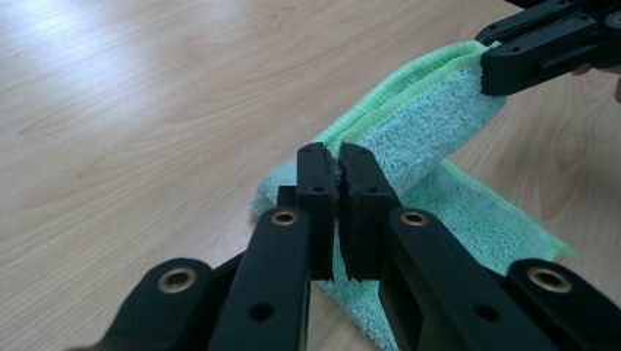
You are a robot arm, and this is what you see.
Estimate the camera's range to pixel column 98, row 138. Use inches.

It's about 8.1 in away.

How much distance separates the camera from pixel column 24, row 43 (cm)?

Looks like 25.1 cm.

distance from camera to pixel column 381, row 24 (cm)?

That's 32.6 cm.

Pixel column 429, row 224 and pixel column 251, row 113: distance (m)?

They're about 0.187 m apart.

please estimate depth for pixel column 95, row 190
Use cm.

About 18.5 cm.

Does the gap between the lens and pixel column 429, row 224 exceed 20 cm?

No.

